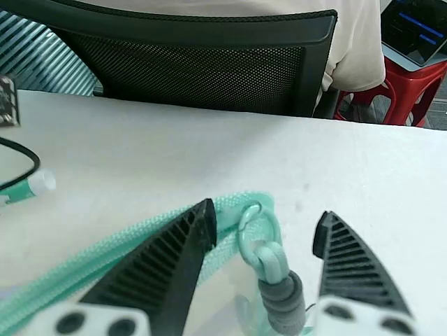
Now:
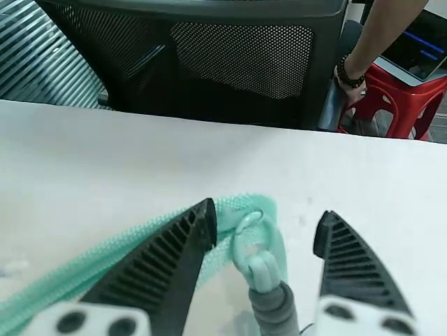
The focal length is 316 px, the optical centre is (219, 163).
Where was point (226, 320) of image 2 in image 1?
[226, 308]
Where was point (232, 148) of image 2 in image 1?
[230, 138]
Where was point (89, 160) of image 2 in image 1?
[86, 151]
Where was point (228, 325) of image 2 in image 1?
[227, 313]
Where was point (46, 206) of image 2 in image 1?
[44, 197]
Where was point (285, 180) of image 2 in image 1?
[283, 169]
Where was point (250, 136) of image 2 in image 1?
[248, 125]
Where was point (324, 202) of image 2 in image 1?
[322, 191]
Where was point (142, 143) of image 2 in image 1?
[140, 133]
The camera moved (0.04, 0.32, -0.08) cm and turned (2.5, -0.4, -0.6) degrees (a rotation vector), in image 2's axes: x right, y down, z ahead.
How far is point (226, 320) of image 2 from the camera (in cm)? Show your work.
Match in image 1: (226, 308)
Lens distortion: small
Corrected for the turn = (226, 308) rotated by (-2.5, 0.4, 0.6) degrees = (227, 325)
Disparity in y = 325 − 320 = 5 px, too small to triangulate
Depth by eye ≈ 24.7 cm
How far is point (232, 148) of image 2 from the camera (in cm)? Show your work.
Match in image 1: (230, 138)
Lens distortion: small
Corrected for the turn = (230, 138) rotated by (-2.5, 0.4, 0.6) degrees = (232, 152)
Disparity in y = 152 − 148 = 4 px, too small to triangulate
Depth by eye ≈ 31.7 cm
